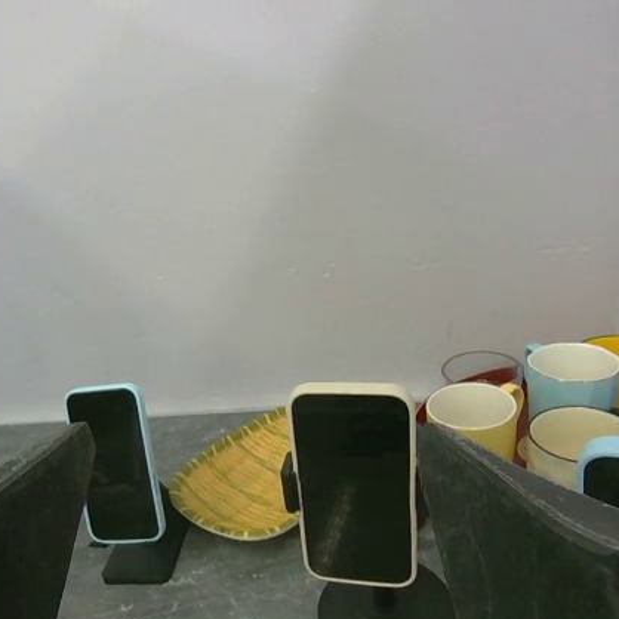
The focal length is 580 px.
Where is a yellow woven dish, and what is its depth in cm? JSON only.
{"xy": [228, 492], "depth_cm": 64.2}
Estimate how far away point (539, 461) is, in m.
0.504
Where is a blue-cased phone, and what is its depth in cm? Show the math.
Position in the image: (123, 511)
Opposite edges: (102, 385), (129, 543)
Size in the image = √((129 − 102)² + (543 − 385)²) = 160 px
True size ≈ 15.4 cm
Depth = focal length × true size / size in the image = 580 × 15.4 / 160 = 55.8 cm
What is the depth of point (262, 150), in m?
0.687
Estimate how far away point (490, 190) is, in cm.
66.7
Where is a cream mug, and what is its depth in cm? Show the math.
Position in the image: (482, 410)
Opposite edges: (441, 388), (516, 424)
Size in the image = √((516 − 441)² + (424 − 388)²) = 83 px
True size ≈ 7.9 cm
Depth = focal length × true size / size in the image = 580 × 7.9 / 83 = 55.2 cm
